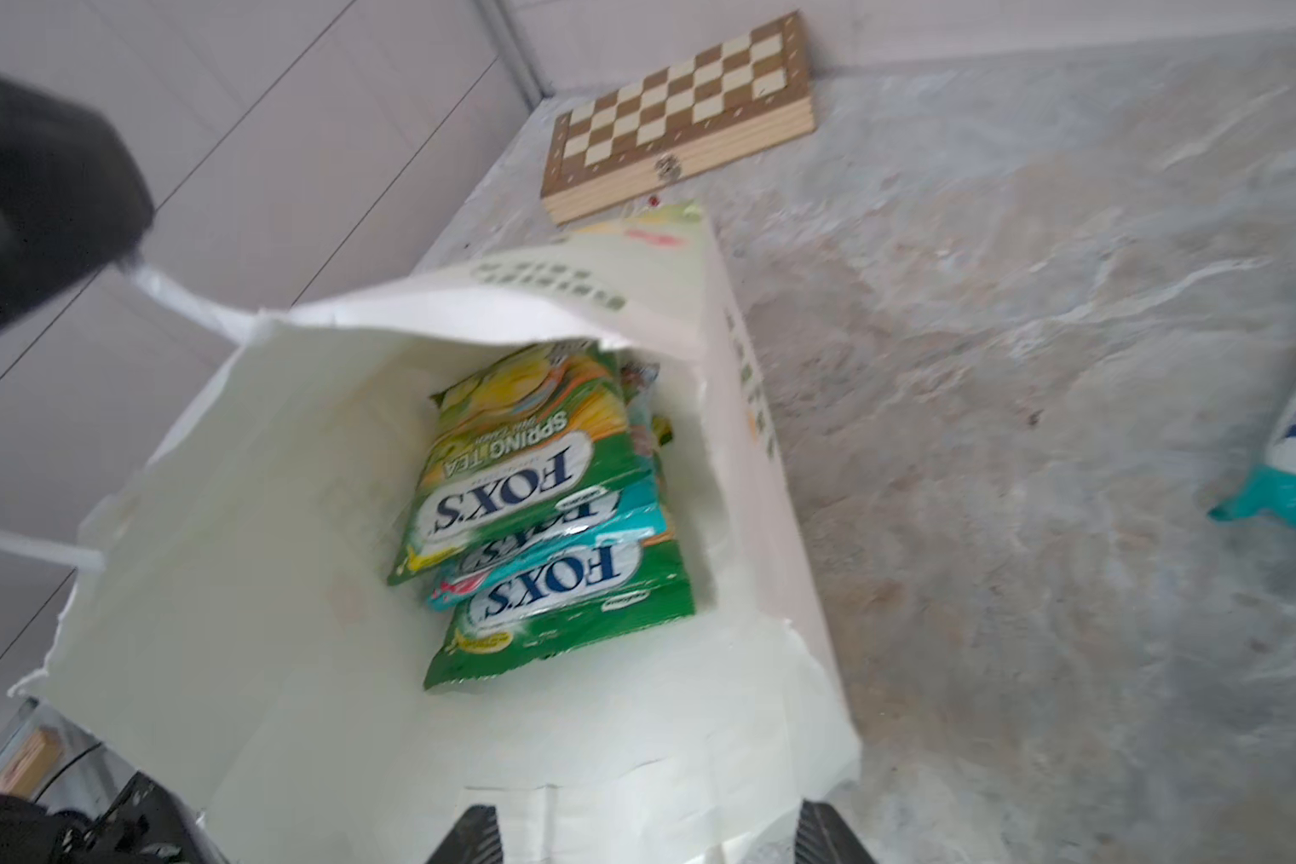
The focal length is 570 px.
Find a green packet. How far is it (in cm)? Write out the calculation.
Position in the image: (607, 589)
Opposite edges: (446, 638), (683, 564)
Size in pixels = √((683 − 446)² + (638 − 564)²) = 248 px
Real size ≈ 12.6 cm
Distance = focal length × real size / size in pixels = 570 × 12.6 / 248 = 29.0 cm
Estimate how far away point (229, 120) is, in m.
0.519
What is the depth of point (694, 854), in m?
0.191
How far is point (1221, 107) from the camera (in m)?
0.333
